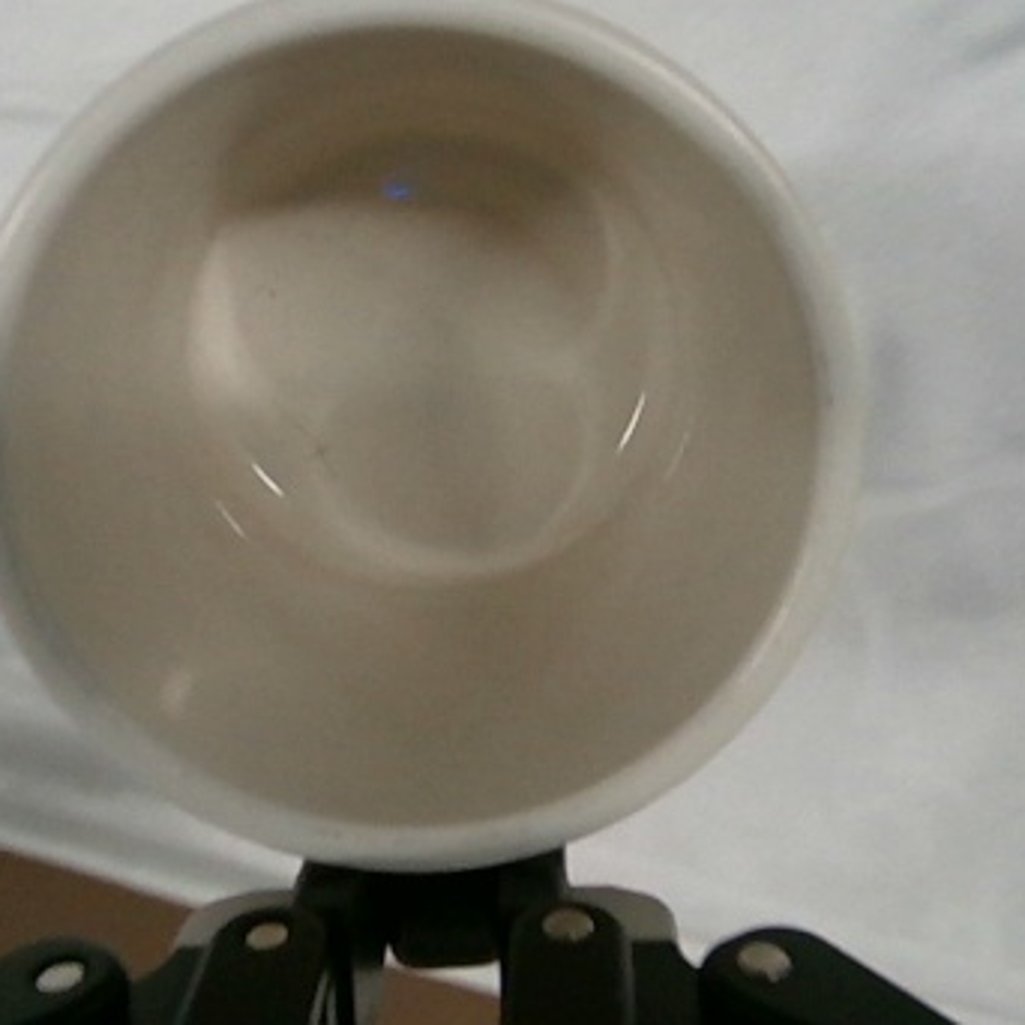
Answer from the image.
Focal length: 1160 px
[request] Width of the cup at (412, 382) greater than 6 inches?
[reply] No.
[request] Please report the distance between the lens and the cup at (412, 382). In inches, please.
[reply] 7.9 inches.
